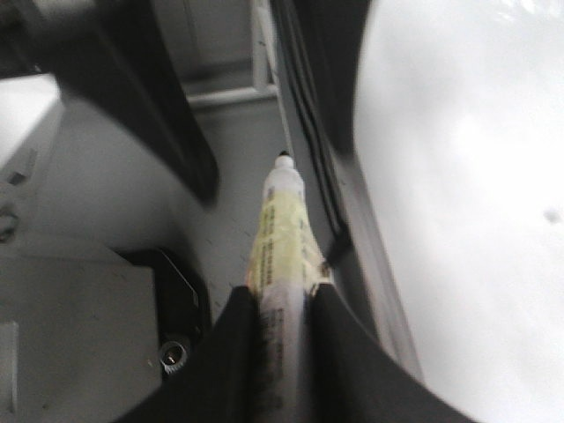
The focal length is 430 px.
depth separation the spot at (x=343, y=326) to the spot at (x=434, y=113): 0.161 m
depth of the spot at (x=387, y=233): 0.268 m
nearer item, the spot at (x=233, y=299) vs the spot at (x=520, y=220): The spot at (x=233, y=299)
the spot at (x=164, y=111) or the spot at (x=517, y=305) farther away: The spot at (x=517, y=305)
